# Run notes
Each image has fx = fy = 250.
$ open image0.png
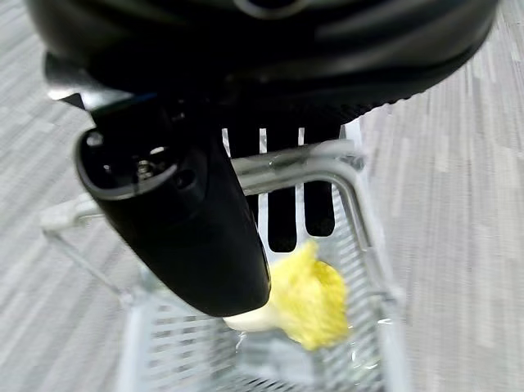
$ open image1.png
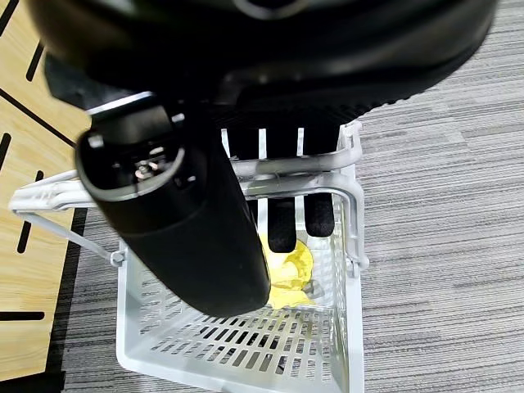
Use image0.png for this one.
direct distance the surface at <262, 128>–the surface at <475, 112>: 123.2 centimetres
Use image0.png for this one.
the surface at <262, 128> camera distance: 9.3 centimetres
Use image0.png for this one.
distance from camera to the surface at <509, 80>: 104.6 centimetres
